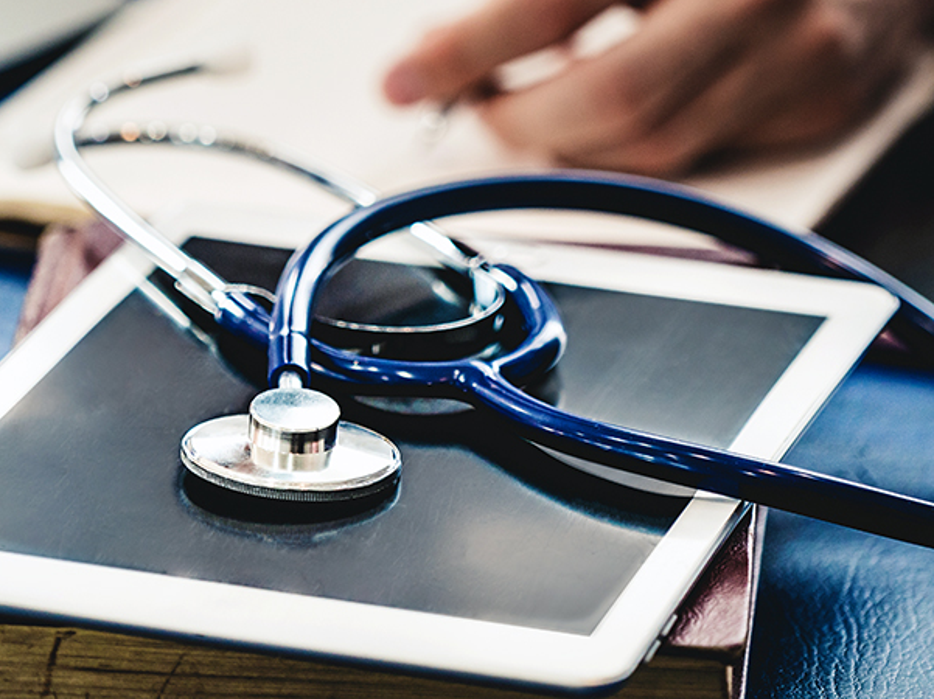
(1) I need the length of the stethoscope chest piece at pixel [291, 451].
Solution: roughly 47 mm
